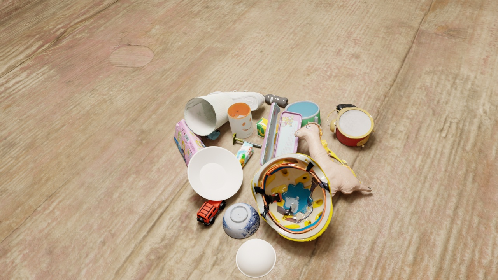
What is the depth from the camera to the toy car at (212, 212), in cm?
107.0
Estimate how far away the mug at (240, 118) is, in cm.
126.9
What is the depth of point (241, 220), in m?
1.018
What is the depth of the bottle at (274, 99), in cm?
137.5
